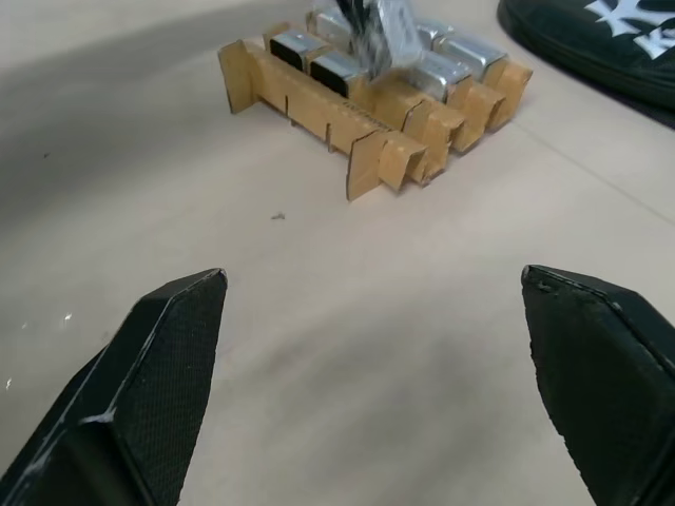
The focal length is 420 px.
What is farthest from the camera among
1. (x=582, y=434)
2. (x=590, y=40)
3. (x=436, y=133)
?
(x=590, y=40)

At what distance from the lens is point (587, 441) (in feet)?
0.23

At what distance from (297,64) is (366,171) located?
0.11 metres

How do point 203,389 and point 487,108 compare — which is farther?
point 487,108

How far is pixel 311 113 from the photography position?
0.30m

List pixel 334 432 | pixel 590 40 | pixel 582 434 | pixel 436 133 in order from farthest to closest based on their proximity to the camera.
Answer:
pixel 590 40
pixel 436 133
pixel 334 432
pixel 582 434

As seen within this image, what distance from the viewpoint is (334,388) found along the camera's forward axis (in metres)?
0.19

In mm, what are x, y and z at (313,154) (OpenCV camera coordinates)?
(-14, -69, 306)

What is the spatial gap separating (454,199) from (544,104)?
0.15 metres

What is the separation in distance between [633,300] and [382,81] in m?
0.26

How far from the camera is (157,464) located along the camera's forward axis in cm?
6.4

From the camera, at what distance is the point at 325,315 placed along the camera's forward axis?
0.22 m

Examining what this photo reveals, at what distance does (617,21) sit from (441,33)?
0.19 metres

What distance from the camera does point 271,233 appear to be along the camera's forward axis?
259 millimetres

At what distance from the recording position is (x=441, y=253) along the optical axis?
250 millimetres

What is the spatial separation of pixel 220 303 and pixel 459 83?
25.1cm

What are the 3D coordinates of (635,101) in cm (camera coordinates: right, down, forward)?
(25.4, -12.2, 34.6)

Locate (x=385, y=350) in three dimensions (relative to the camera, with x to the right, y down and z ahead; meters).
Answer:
(0.026, 0.050, 0.204)

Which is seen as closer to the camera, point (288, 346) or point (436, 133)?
point (288, 346)

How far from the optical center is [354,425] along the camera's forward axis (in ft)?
0.58

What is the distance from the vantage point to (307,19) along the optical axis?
1.134 feet

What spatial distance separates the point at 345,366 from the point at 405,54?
0.19 m

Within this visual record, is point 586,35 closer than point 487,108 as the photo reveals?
No
